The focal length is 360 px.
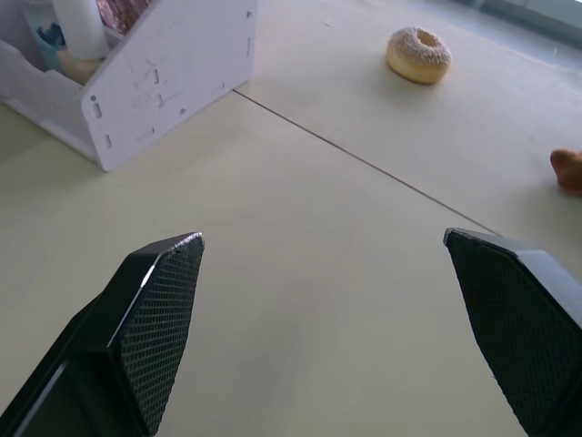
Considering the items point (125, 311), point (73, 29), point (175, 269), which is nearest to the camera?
point (125, 311)

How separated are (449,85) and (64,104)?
44.0 cm

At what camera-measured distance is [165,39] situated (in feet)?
0.830

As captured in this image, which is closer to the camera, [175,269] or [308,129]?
[175,269]

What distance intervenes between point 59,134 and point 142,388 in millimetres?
286

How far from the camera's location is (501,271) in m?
0.075

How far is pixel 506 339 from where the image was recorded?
72 millimetres

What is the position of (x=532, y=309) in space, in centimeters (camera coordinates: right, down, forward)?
(4.5, 1.7, 6.6)

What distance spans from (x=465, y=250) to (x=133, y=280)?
7.9 cm

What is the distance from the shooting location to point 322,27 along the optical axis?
507mm

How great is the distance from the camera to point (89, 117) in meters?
0.238

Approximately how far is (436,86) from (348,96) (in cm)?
13.6

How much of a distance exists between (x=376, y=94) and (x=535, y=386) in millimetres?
404

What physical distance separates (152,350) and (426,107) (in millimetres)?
434

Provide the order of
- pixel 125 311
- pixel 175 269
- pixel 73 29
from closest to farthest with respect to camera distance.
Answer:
pixel 125 311, pixel 175 269, pixel 73 29

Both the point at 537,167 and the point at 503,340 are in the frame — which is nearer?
the point at 503,340

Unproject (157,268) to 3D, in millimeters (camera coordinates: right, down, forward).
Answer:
(-27, 11, 71)

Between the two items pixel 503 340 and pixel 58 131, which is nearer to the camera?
pixel 503 340

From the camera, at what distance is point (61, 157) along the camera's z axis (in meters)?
0.289

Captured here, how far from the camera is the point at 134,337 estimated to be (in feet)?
0.198

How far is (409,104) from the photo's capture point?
0.426 metres

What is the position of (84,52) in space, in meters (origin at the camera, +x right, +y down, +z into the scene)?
(-0.143, -0.112, 0.243)

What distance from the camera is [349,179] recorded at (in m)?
0.328
